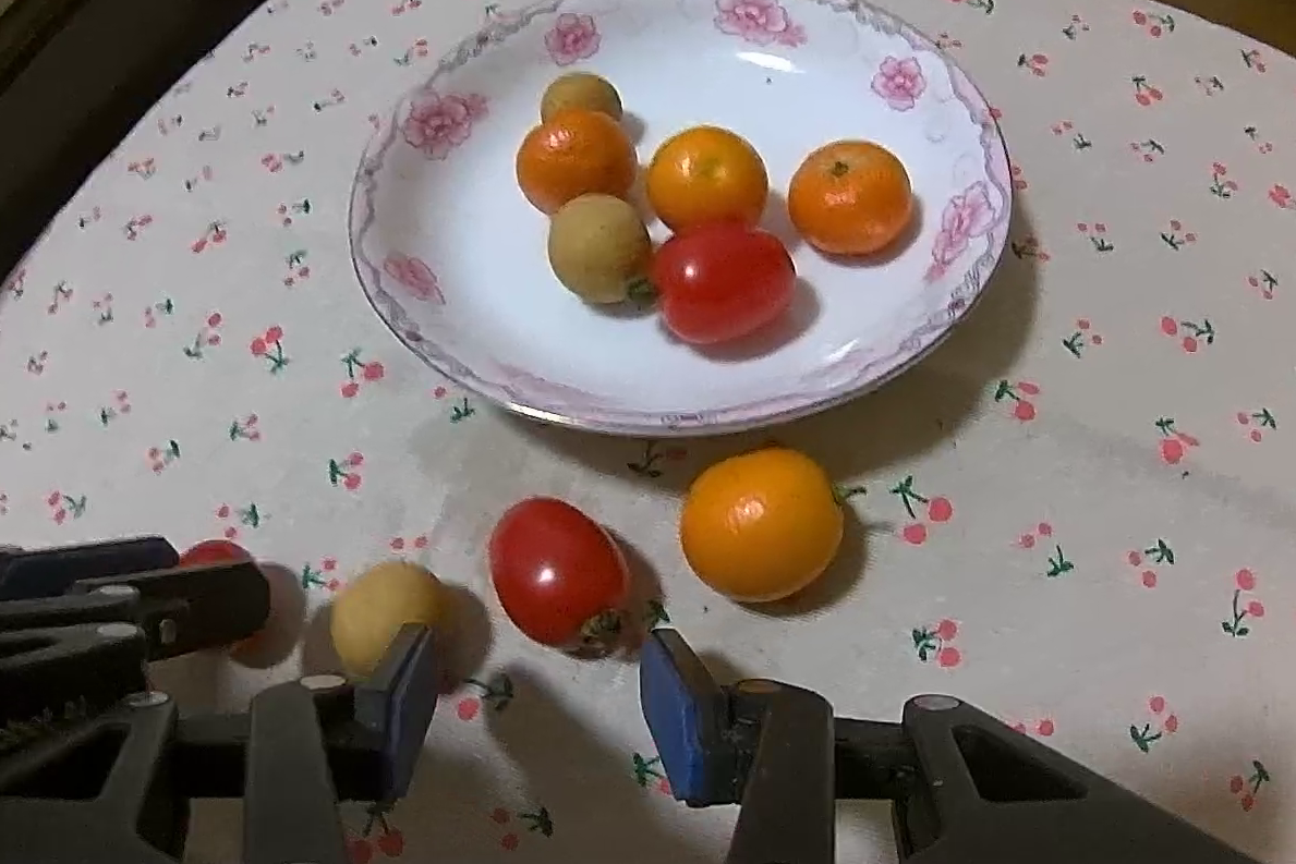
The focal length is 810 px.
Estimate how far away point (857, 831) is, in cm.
14.9
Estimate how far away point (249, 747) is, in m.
0.079
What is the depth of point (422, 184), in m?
0.241
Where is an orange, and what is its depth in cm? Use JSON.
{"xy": [761, 519], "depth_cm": 16.1}
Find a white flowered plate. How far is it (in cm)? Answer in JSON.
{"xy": [791, 67], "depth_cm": 24.1}
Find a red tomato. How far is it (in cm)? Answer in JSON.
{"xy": [725, 278], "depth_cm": 18.5}
